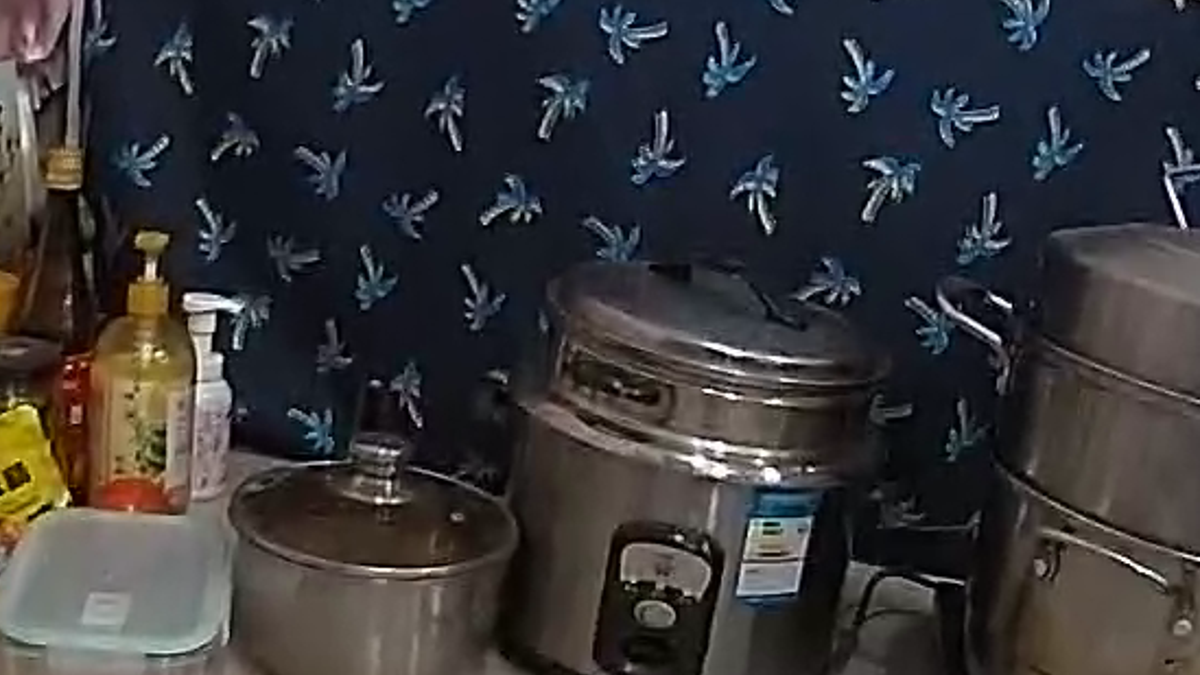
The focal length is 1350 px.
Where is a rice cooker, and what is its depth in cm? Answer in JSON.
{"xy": [700, 422], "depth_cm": 81.3}
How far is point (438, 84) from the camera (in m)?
1.040
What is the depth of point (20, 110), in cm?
100.5
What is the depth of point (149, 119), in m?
1.061
